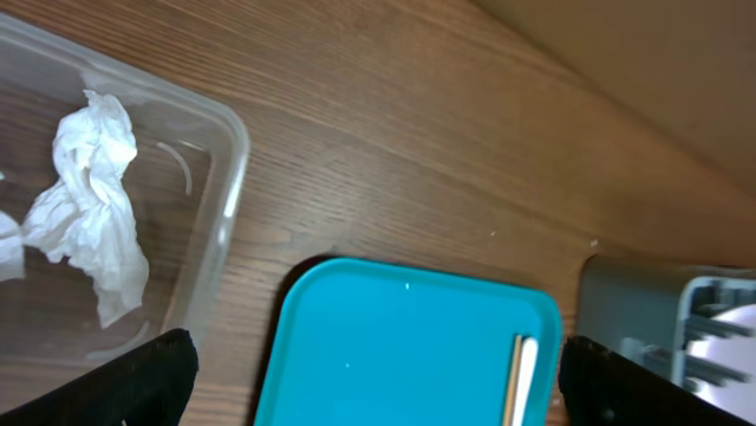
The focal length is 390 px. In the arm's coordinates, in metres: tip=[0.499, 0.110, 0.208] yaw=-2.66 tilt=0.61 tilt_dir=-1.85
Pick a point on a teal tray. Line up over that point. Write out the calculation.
Teal tray: pixel (395, 341)
Where the gripper would land: (254, 249)
Offset right in the image ≈ 0.120 m
Offset up in the image ≈ -0.086 m
Image right, in the arm's axes = (cos(yaw), sin(yaw)) = (cos(-2.66), sin(-2.66)) = (-0.886, -0.463)
Image up, in the arm's axes = (-sin(yaw), cos(yaw)) = (0.463, -0.886)
Move = offset right × image right + offset up × image up = 0.120 × (-0.886, -0.463) + (-0.086) × (0.463, -0.886) = (-0.146, 0.021) m
Target = tip + move = (0.499, 0.110) + (-0.146, 0.021) = (0.353, 0.131) m
Length of the move = √((-0.146)² + 0.021²) = 0.148 m
Lined up before moving (within 0.02 m)? 0.148 ≥ 0.02, so no
